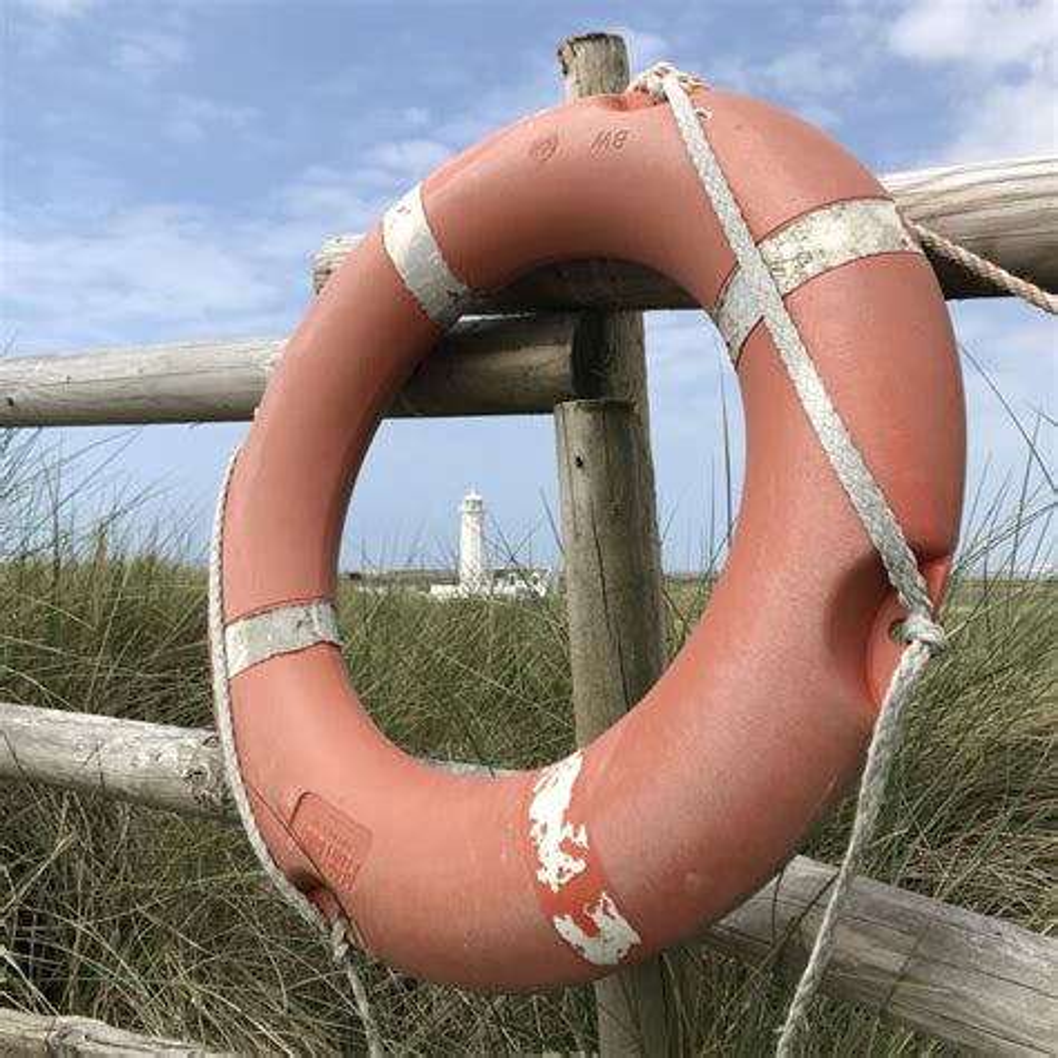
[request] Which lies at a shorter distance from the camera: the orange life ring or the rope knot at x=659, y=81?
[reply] the orange life ring
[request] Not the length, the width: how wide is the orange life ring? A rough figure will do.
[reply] about 71 centimeters
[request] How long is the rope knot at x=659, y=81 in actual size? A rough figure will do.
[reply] about 6 centimeters
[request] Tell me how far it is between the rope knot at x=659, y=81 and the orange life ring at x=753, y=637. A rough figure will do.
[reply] about 51 centimeters
